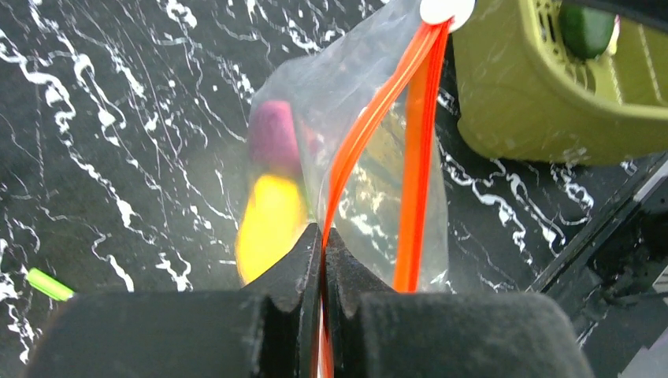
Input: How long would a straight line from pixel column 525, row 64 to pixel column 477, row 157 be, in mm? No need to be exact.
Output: 153 mm
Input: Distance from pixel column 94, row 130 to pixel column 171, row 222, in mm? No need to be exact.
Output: 133 mm
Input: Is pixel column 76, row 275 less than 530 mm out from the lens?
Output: Yes
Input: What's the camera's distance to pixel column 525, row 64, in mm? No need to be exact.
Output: 290 mm
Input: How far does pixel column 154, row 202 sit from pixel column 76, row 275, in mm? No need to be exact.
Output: 97 mm
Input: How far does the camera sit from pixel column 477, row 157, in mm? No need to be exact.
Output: 428 mm
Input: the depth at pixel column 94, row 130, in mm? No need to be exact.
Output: 364 mm
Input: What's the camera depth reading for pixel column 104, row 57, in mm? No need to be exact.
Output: 387 mm
